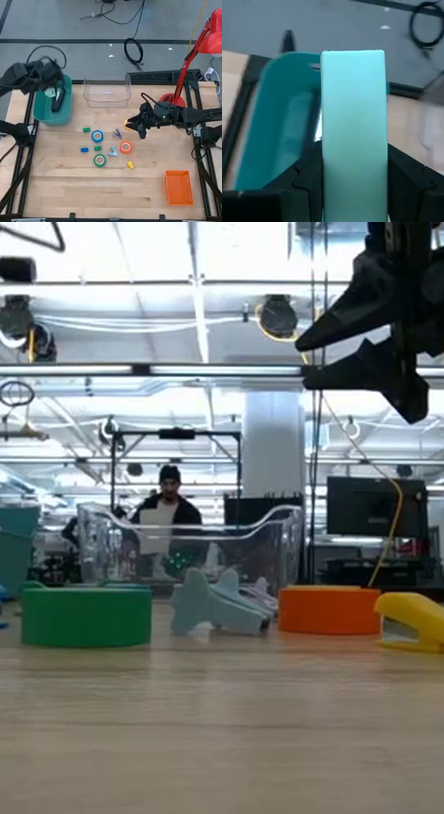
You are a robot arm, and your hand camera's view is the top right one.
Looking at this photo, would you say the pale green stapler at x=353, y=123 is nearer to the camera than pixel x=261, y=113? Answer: Yes
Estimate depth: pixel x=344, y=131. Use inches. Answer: Pixel x=344, y=131 sits about 3.5 in away.
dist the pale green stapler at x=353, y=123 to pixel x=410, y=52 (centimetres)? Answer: It's about 152.7 cm.
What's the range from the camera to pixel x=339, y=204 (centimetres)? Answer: Estimated at 8.7 cm.
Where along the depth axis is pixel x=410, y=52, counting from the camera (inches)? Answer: About 57.0 in.
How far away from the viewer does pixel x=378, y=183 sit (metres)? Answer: 0.087 m or so.
